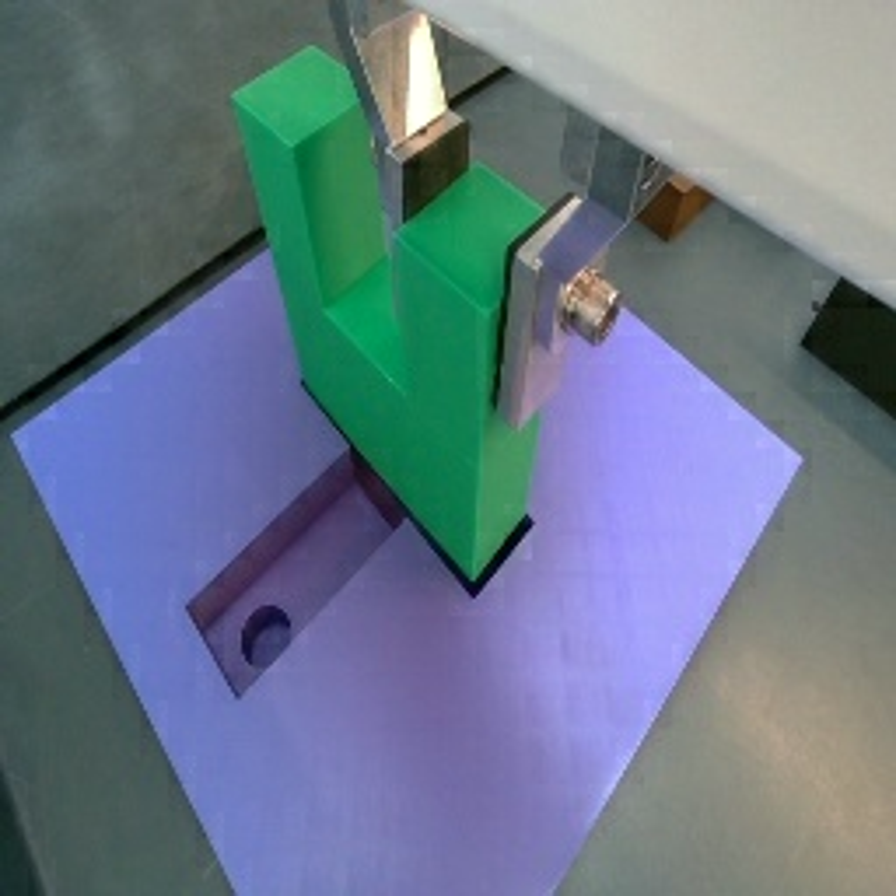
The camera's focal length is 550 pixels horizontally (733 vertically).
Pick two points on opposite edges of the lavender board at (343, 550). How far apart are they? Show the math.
True span ~ 24.3 cm
Edges: (72, 393), (647, 727)
Span in the image = sqrt((647 - 72)**2 + (727 - 393)**2) = 665 px
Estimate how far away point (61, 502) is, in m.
0.21
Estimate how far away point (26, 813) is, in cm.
21.0
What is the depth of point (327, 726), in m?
0.17
